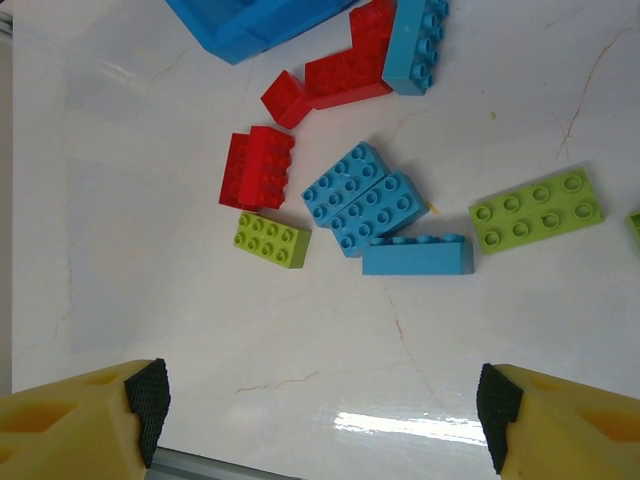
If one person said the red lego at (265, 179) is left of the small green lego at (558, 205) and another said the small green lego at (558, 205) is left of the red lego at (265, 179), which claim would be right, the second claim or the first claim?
The first claim
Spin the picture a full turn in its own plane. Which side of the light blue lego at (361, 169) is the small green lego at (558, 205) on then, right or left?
Right
